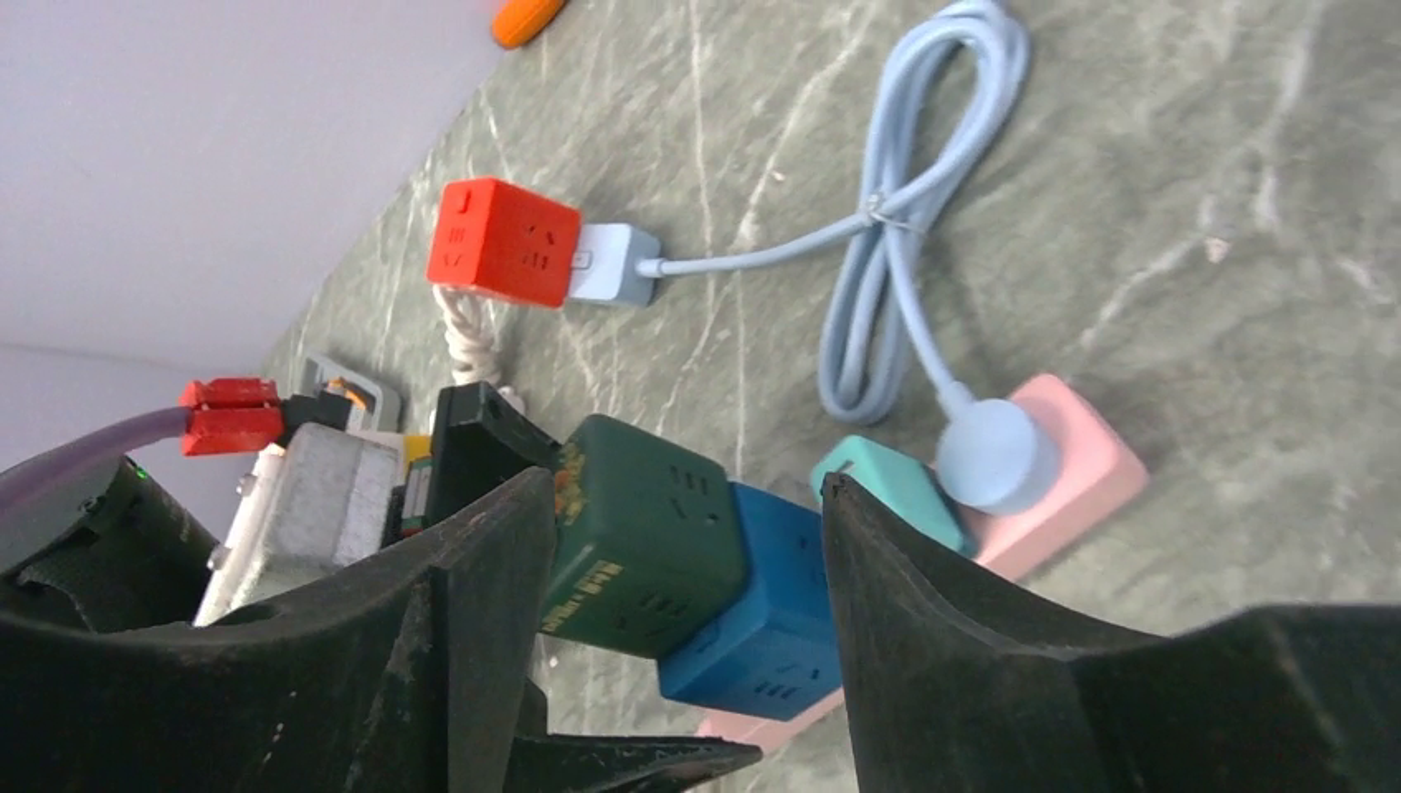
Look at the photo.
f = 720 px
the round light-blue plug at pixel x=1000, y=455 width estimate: 0.037 m
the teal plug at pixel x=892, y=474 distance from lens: 0.226 m
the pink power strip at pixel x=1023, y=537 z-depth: 0.230 m
